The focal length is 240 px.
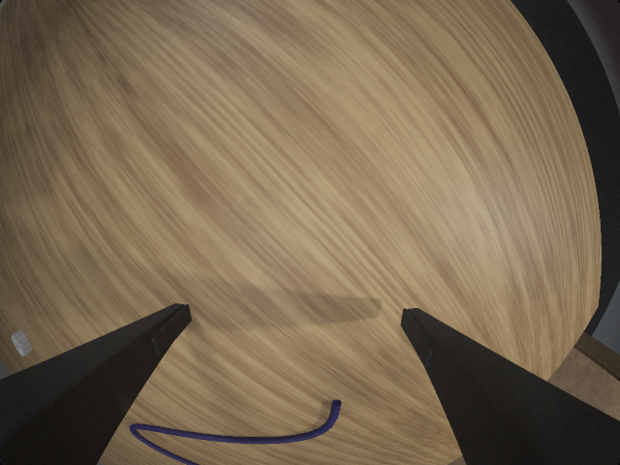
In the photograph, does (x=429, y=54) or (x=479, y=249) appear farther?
(x=479, y=249)

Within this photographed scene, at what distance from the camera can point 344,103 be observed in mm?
91

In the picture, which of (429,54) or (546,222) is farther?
(546,222)

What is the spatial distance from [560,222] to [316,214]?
193 mm

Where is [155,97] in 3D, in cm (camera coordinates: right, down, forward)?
(-7.2, -6.3, 8.3)

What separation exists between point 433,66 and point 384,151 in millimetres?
57

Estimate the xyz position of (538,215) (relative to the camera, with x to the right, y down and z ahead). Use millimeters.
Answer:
(154, -11, 110)

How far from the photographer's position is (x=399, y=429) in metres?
0.141

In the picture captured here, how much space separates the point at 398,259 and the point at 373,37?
10.8 centimetres

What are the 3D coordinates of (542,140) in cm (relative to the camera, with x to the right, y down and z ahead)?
(15.9, -6.2, 10.0)

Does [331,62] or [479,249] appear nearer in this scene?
[331,62]

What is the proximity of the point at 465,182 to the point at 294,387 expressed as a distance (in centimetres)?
14.6

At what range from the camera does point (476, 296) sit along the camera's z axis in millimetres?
117

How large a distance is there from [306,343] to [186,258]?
0.072 meters

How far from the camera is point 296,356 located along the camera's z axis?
115 mm

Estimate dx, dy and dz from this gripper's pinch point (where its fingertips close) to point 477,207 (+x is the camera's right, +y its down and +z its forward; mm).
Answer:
(96, -53, 1)

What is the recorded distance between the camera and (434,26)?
0.272 feet

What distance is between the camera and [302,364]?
11.6 cm

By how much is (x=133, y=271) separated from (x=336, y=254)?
10.3cm

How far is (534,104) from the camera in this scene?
0.094 m

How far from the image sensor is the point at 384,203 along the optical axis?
0.331 ft

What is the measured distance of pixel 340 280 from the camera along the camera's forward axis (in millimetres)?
107

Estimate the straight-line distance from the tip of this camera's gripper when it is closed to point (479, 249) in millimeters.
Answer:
106
